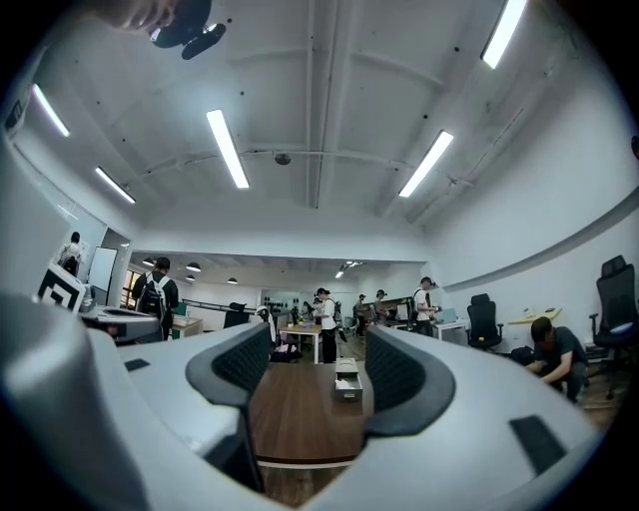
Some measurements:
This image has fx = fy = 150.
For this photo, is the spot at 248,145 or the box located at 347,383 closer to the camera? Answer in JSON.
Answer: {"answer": "box located at 347,383"}
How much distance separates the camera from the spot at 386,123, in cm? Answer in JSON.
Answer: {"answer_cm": 167.4}
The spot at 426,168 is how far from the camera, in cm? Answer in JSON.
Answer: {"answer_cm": 163.5}
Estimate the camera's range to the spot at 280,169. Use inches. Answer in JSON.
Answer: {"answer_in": 104.6}
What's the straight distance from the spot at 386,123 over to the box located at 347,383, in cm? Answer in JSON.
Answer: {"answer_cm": 287.1}
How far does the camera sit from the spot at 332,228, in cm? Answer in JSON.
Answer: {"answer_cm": 334.7}
